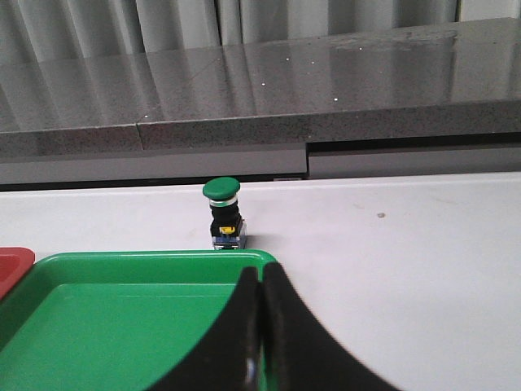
the green button seen at column 224, row 212 side relative to gripper (left/right):
Left
the green button seen at column 224, row 212 ahead of fingertips along the gripper's pointing direction:
26.8 cm
